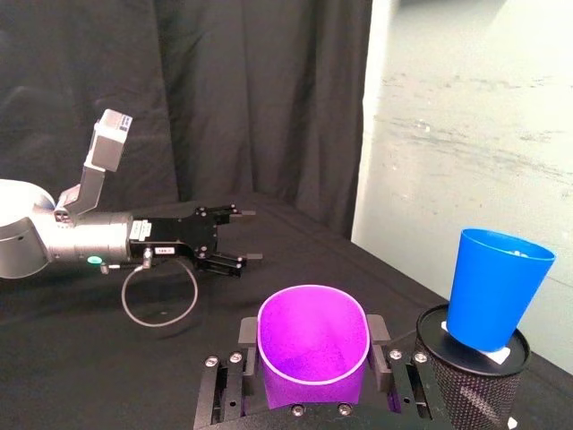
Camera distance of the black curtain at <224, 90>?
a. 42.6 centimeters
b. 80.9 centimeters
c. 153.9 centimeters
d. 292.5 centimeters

b

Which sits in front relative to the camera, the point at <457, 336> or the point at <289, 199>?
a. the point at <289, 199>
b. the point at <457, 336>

b

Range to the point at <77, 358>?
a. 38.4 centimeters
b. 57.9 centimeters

a

